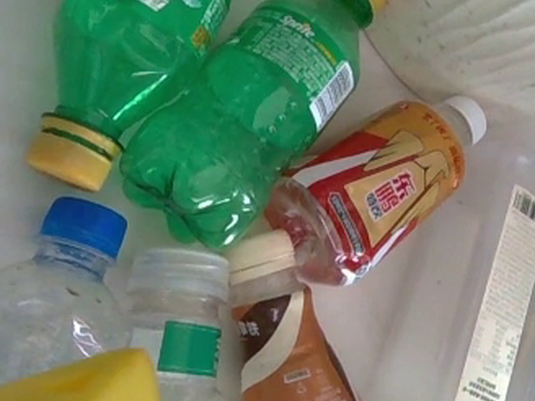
Q: Which side of the frame, right or left, is free of the green bottle located at (144, 8)? Return JSON.
A: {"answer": "right"}
Q: If this photo were printed and then turned round through a full circle, which side would the green bottle located at (144, 8) be on, right or left? Return JSON.
A: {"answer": "left"}
Q: Reading the photo as a north-up map, which of the blue-capped bottle located at (39, 315) or the green bottle located at (144, 8) would you reach first when walking in from its northern edge? Return JSON.
A: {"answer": "the green bottle"}
Q: Where, left or right, would the blue-capped bottle located at (39, 315) be in a top-bottom flipped copy of the picture? Return JSON.
A: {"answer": "left"}
